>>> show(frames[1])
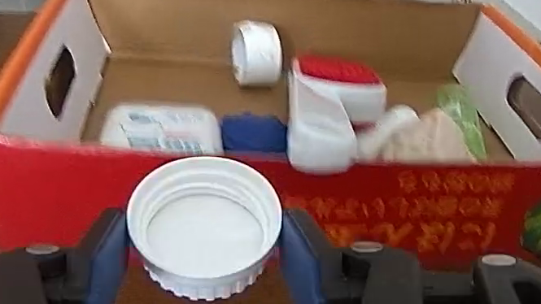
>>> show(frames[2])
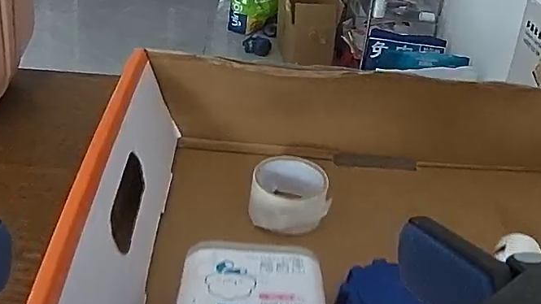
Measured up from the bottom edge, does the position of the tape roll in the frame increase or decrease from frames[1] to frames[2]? decrease
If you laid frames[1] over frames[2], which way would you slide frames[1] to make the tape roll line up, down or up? down
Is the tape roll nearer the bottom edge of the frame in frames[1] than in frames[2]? no
